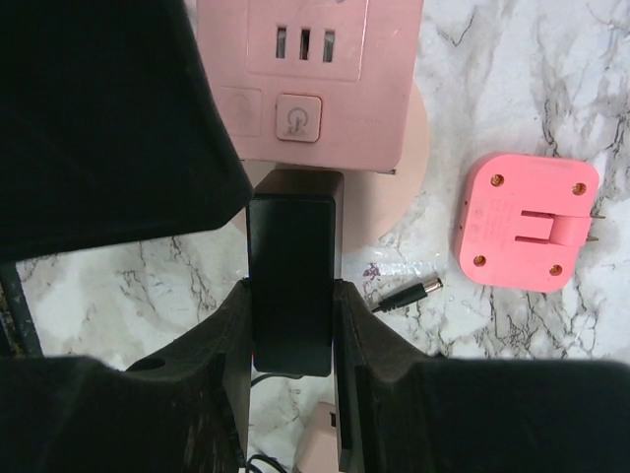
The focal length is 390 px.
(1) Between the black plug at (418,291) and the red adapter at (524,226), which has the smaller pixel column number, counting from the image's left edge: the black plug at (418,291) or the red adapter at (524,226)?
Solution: The black plug.
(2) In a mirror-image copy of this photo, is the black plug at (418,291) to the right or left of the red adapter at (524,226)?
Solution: Right.
